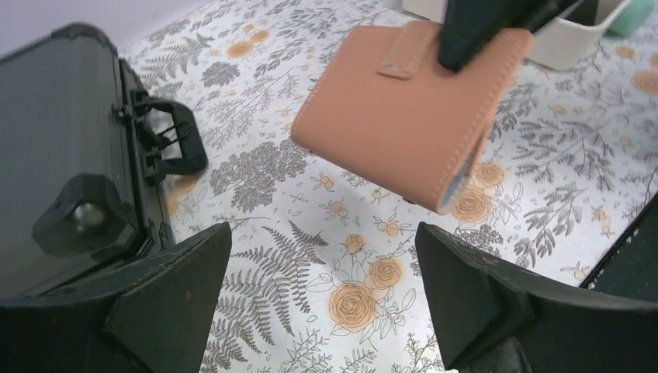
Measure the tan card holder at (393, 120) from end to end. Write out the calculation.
Real size ≈ 7.4 cm
Edge pixels: (367, 179), (440, 27)
Size in the image = √((440 - 367)² + (179 - 27)²) = 169 px
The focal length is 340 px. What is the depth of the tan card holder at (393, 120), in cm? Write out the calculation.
Depth = focal length · real size / size in the image = 340 · 7.4 / 169 = 14.9 cm
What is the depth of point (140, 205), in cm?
30.5
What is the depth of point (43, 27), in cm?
51.0
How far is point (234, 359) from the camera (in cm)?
27.6
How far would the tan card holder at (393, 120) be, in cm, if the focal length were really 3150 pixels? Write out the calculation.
Depth = focal length · real size / size in the image = 3150 · 7.4 / 169 = 137.9 cm
